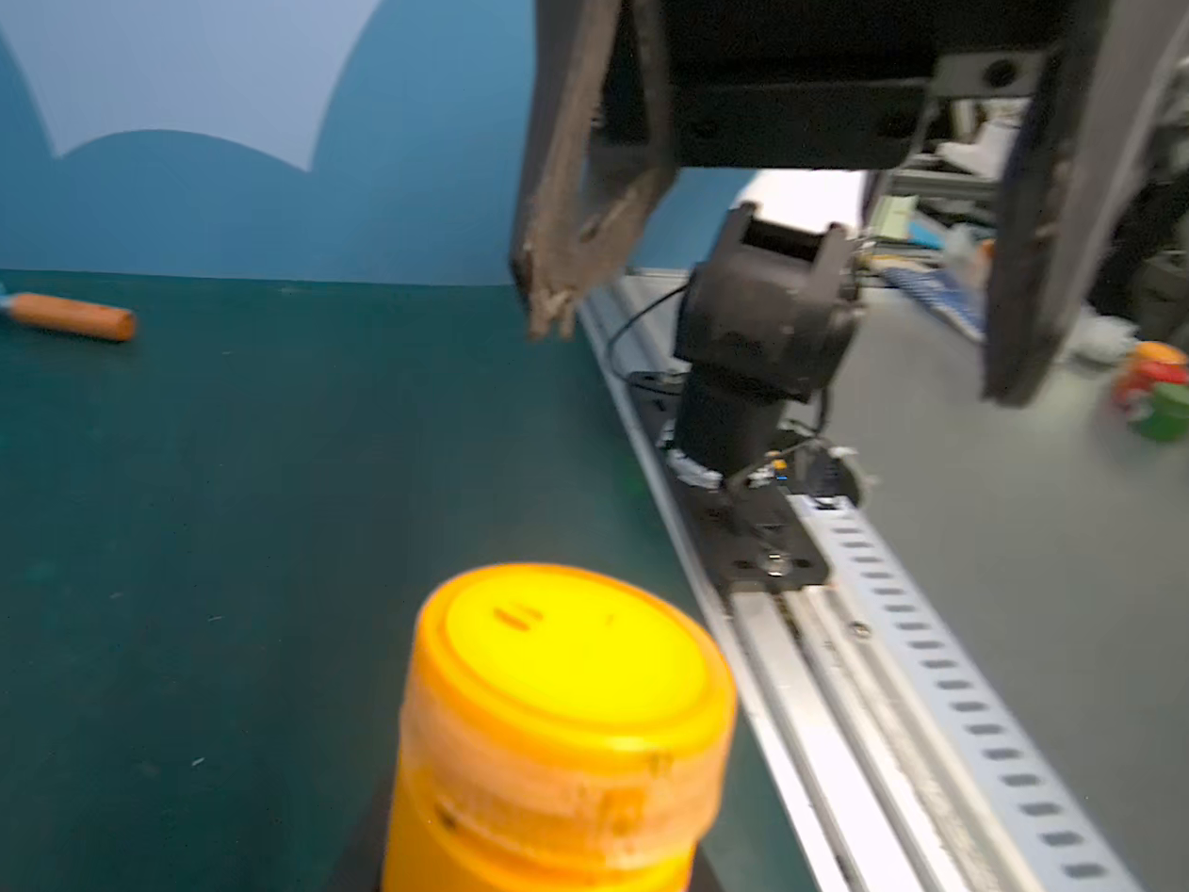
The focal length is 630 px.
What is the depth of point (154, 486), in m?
0.351
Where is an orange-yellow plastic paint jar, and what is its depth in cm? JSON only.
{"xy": [529, 858], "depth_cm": 5.8}
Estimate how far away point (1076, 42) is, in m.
0.091
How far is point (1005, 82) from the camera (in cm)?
12.5
